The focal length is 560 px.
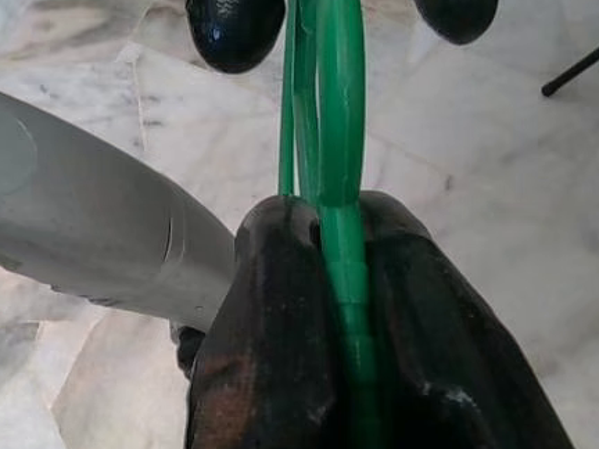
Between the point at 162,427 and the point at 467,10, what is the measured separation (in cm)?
78.5

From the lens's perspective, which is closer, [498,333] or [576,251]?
[498,333]

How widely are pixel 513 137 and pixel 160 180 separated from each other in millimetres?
1024

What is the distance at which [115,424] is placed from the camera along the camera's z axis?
0.79 metres

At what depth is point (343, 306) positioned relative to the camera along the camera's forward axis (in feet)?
0.22

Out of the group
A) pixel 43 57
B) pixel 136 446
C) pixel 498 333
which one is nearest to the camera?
pixel 498 333

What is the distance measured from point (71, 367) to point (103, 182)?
26.77 inches

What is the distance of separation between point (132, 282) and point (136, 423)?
0.58 m

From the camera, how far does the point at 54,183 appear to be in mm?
248

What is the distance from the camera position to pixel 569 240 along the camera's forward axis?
3.247 feet

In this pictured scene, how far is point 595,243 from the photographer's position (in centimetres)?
98.0

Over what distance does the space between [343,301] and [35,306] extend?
96.8 cm

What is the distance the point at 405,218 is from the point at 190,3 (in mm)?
55

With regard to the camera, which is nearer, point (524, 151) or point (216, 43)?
point (216, 43)

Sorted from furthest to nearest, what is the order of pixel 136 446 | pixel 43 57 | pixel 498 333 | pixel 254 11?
pixel 43 57, pixel 136 446, pixel 254 11, pixel 498 333

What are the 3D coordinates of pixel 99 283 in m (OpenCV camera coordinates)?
(-0.104, 0.031, 0.284)

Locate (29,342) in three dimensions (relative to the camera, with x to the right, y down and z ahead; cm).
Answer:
(-43.7, 19.3, 87.5)

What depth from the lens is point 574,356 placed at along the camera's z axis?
86.4cm

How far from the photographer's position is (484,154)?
1156mm

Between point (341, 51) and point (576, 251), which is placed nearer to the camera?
point (341, 51)

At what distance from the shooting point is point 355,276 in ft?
0.23

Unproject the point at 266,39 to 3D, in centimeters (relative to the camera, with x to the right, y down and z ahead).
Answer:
(-0.5, -3.1, 9.5)

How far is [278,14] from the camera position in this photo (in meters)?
0.10
